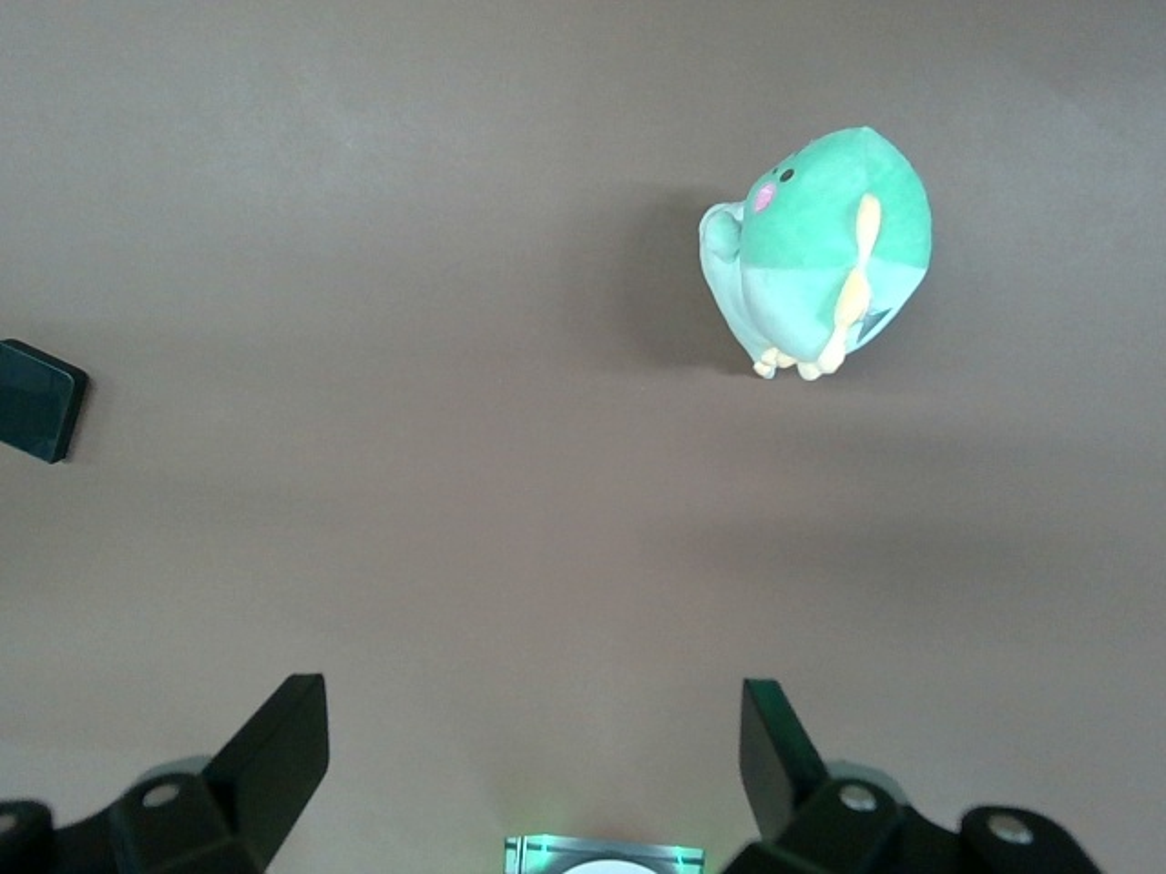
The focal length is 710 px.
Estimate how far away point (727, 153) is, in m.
0.53
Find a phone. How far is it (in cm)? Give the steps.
Pixel: (37, 401)
Opposite edges: (17, 449), (48, 353)
Size in pixels = √((48 − 17)² + (449 − 353)²) = 101 px
Actual size ≈ 8.6 cm
Distance = focal length × actual size ÷ size in pixels = 710 × 8.6 ÷ 101 = 60.5 cm
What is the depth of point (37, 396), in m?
0.57
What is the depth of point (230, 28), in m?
0.52
